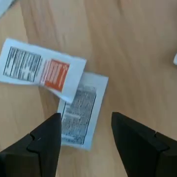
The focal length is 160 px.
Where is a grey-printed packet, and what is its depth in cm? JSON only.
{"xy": [79, 110], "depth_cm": 12.2}
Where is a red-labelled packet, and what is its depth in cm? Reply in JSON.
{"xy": [41, 68], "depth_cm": 12.0}
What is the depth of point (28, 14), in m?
0.12
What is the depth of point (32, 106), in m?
0.12
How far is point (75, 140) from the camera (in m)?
0.12
